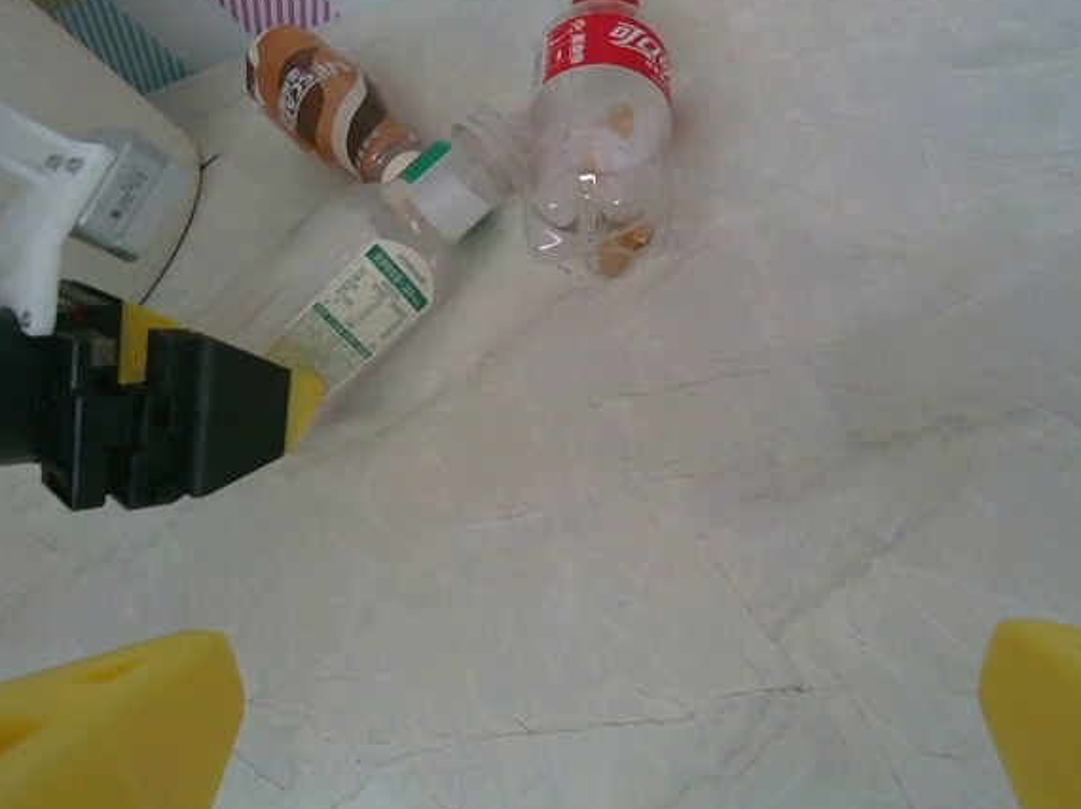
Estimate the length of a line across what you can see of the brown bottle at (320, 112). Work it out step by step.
Actual span ≈ 5.4 cm
Edge pixels: (295, 141), (360, 70)
Span in the image = √((360 − 295)² + (141 − 70)²) = 96 px
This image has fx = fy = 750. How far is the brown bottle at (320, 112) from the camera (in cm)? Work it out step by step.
Depth = focal length × actual span / span in the image = 750 × 5.4 / 96 = 42.2 cm
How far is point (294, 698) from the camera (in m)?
0.310
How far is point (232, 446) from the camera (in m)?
0.270
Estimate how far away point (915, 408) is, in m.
0.247
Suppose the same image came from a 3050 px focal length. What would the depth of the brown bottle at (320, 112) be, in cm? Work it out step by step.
Depth = focal length × actual span / span in the image = 3050 × 5.4 / 96 = 171.6 cm
